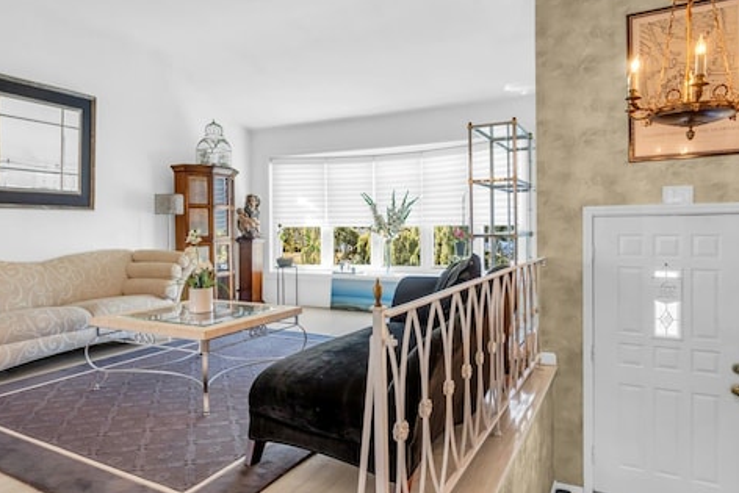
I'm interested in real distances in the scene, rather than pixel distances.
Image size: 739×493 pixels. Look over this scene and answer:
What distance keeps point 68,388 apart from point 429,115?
5153 mm

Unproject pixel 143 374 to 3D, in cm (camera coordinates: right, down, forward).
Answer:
(-181, 102, 404)

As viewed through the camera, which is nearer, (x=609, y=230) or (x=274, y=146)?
(x=609, y=230)

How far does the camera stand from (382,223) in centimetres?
729

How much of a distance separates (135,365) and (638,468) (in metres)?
3.75

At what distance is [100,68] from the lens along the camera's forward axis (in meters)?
5.39

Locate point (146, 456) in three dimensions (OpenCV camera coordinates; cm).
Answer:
(-115, 107, 261)

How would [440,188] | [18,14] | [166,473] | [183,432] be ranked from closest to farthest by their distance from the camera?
[166,473]
[183,432]
[18,14]
[440,188]

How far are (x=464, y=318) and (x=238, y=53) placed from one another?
4502 millimetres

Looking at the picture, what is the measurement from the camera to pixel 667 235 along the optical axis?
3.14m

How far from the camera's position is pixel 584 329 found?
11.0ft

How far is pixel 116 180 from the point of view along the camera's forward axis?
568cm

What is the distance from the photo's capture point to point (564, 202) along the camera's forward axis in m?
3.40

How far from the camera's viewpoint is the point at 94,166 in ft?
17.6

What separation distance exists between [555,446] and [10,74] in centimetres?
549

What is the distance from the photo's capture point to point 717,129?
3.01 metres

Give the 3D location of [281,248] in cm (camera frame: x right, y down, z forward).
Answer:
(-140, 2, 803)

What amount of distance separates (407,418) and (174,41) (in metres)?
4.80

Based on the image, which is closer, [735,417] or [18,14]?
[735,417]

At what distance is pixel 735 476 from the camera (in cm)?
300

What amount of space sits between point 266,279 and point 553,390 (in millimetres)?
5325

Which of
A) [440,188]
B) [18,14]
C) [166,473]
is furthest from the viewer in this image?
[440,188]

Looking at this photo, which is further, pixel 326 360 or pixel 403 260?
pixel 403 260
